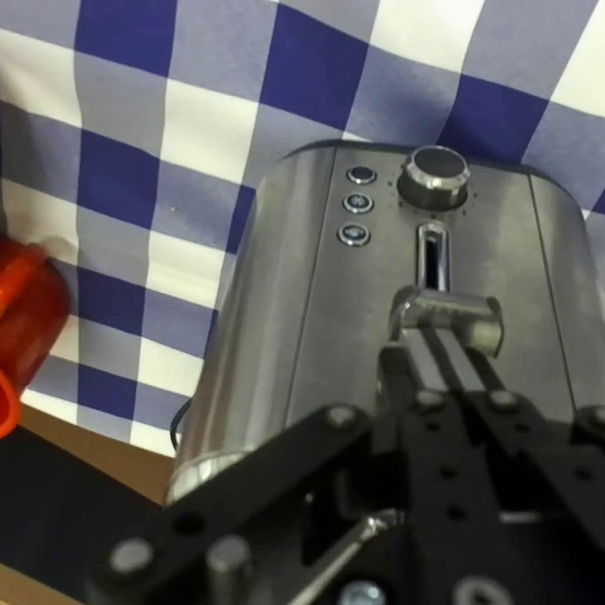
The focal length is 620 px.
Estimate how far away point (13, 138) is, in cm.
30.4
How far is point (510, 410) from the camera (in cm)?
12.5
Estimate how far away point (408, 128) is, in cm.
27.0
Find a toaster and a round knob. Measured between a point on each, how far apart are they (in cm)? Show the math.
Toaster: at (399, 232), depth ≈ 21.8 cm
Round knob: at (433, 179), depth ≈ 22.1 cm
Difference across the image ≈ 2.3 cm
Depth difference = 22.1 - 21.8 = 0.3 cm
Total distance = √(difference across the image² + depth difference²) = √(2.3² + 0.3²) = 2.3 cm
